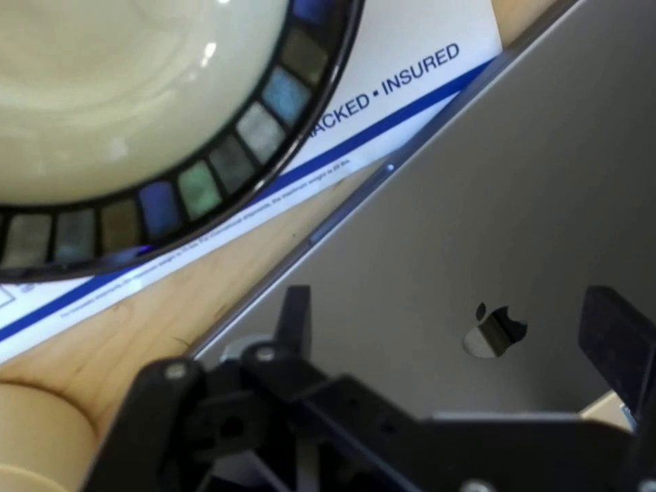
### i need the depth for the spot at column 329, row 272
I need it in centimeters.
The depth is 24.0 cm.

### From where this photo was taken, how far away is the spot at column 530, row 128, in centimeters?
Approximately 22.6 cm.

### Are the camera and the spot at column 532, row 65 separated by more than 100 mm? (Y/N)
Y

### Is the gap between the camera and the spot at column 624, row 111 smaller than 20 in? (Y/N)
Y

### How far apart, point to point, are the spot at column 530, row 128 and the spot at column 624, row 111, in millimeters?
roughly 48 mm

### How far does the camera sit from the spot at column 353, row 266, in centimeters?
It's about 24.2 cm away.

